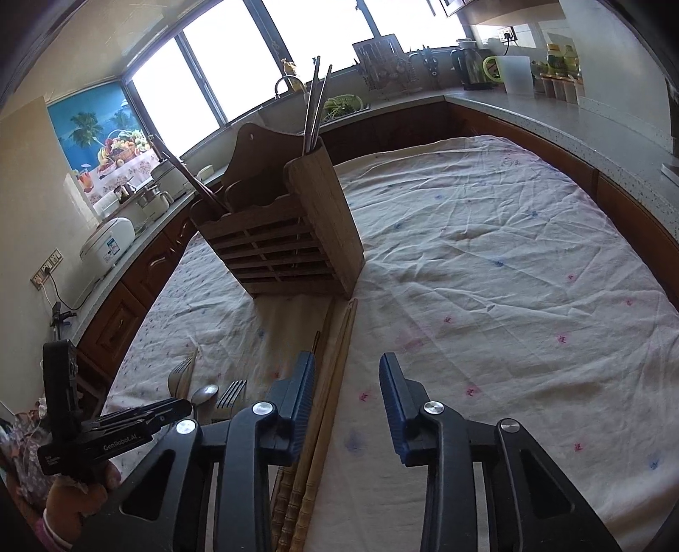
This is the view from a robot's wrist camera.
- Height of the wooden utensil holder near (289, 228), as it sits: 6.3 inches
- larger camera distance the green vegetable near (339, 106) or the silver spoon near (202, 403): the green vegetable
